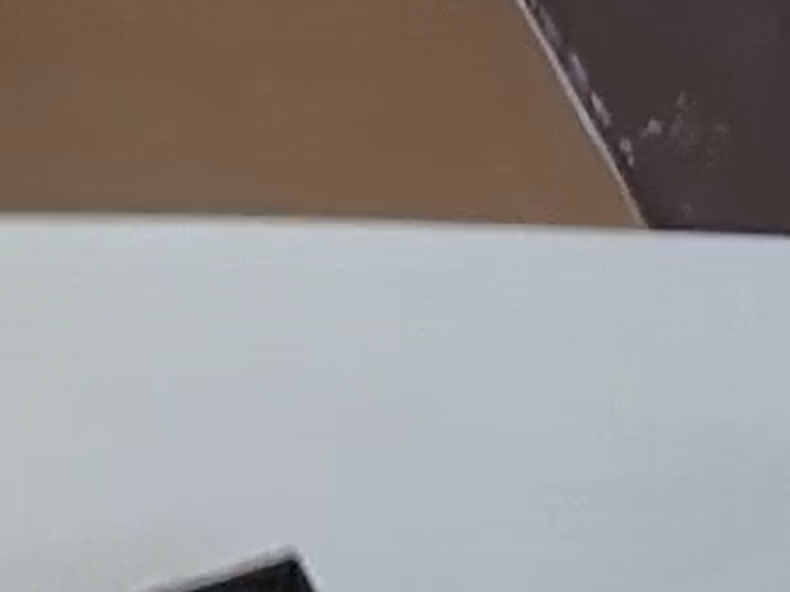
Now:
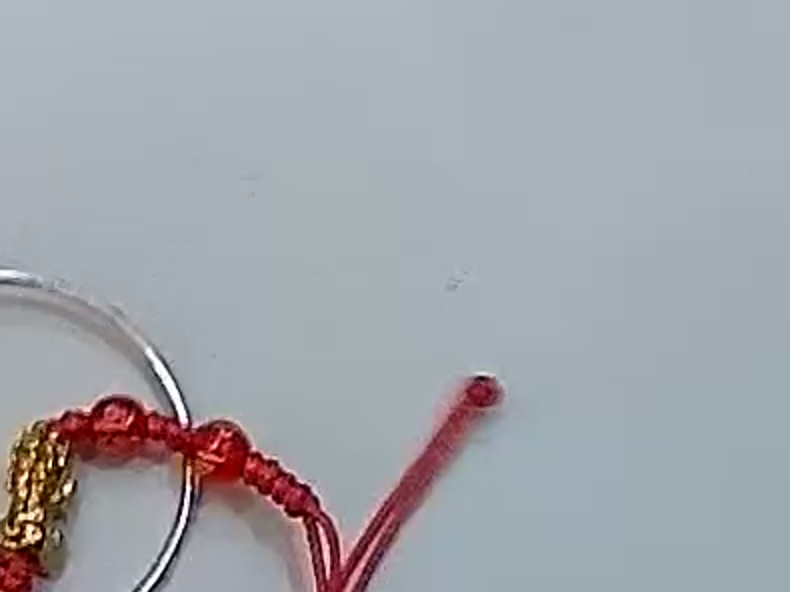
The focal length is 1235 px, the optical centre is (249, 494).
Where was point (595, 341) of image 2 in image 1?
out of view
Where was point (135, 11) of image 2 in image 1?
out of view
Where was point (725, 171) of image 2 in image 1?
out of view
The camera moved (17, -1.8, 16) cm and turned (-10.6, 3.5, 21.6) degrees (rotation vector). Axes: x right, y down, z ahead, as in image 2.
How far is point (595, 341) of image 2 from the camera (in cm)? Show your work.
Match in image 1: out of view, so can't triangulate
Estimated depth ≈ 16.2 cm
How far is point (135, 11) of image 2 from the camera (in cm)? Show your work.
Match in image 1: out of view, so can't triangulate
Estimated depth ≈ 17.7 cm
